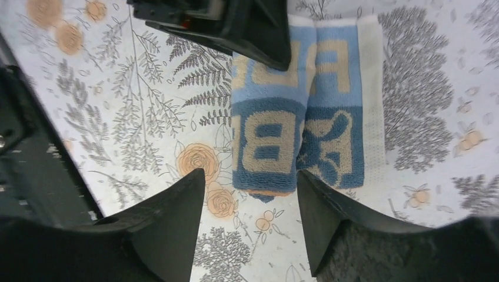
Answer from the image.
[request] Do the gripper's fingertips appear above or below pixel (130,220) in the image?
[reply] Above
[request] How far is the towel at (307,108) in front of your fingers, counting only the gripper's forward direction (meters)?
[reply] 0.064 m
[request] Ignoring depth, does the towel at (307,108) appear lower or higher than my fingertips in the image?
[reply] Higher
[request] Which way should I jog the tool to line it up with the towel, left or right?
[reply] Right
